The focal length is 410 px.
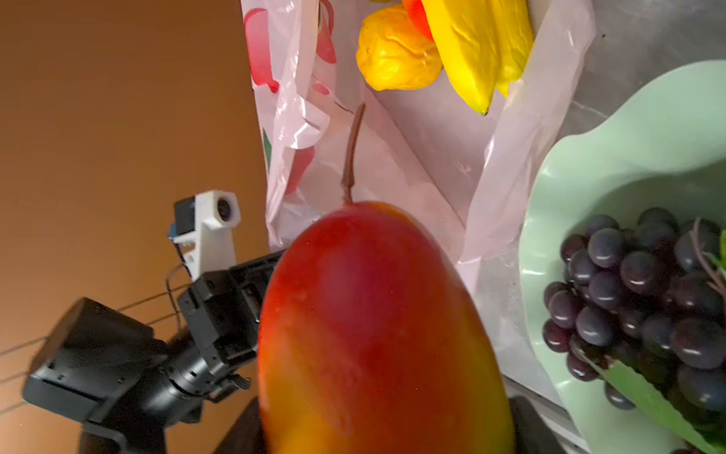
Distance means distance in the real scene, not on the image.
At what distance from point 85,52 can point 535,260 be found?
0.697 metres

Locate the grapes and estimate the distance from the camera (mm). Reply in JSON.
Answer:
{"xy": [644, 283], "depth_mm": 173}

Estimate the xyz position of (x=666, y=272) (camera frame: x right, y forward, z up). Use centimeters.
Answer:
(13.3, 17.2, -1.8)

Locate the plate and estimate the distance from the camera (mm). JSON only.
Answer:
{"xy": [683, 124], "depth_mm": 162}

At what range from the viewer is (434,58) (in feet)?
1.100

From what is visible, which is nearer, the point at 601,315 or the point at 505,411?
the point at 505,411

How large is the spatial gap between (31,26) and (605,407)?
2.624 feet

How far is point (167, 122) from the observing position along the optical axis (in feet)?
2.266

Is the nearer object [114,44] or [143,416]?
[143,416]

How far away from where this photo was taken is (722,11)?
172 mm

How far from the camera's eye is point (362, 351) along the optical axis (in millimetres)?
75

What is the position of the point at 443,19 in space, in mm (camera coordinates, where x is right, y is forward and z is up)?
(50, 243, 121)

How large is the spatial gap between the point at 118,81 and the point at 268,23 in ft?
1.530

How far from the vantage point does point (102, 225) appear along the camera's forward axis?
670mm

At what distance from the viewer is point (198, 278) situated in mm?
348

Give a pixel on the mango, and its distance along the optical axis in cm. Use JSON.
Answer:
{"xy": [383, 373], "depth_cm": 7.4}

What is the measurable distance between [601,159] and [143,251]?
27.03 inches

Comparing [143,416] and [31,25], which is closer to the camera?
[143,416]

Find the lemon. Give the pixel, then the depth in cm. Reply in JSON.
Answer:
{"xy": [397, 51], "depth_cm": 32.2}

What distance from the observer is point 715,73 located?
0.138 m

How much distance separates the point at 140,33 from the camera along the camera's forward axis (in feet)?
2.167
